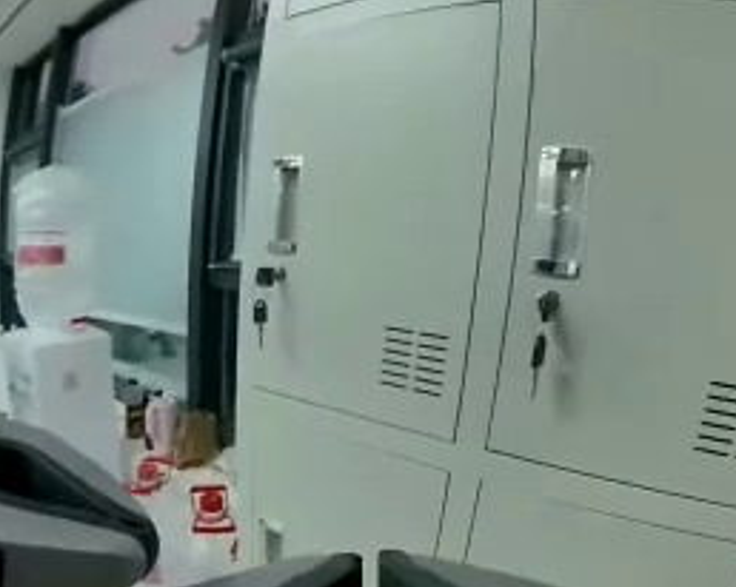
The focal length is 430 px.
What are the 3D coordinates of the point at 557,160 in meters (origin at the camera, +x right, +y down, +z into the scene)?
(0.162, -0.116, 0.351)

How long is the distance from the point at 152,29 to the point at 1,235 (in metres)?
2.565

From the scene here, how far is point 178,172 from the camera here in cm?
184.0

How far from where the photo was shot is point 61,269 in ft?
4.224

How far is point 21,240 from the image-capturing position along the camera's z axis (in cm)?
124.8

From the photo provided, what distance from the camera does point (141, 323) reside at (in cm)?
200.8

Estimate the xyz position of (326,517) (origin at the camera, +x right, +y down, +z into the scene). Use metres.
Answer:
(-0.051, 0.275, 0.489)

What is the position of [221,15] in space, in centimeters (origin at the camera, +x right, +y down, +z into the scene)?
(-59.6, -115.4, 160.0)

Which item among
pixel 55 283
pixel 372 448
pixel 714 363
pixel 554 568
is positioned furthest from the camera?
pixel 55 283

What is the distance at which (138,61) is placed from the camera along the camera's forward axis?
2055 mm

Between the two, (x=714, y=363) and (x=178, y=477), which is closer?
(x=714, y=363)

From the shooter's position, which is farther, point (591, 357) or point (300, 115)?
point (300, 115)

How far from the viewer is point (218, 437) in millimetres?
1682

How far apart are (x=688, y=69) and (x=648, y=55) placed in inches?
1.39

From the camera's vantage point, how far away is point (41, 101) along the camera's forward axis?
9.448ft

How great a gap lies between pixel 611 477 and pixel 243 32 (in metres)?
1.908

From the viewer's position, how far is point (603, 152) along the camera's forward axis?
33.3 centimetres

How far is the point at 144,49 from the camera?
6.655 ft

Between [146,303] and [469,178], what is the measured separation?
6.549ft

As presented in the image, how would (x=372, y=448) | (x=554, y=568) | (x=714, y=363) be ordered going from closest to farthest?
1. (x=714, y=363)
2. (x=554, y=568)
3. (x=372, y=448)

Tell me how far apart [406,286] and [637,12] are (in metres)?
0.329

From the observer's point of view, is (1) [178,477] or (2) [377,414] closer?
(2) [377,414]

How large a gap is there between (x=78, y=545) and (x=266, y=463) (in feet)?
1.442
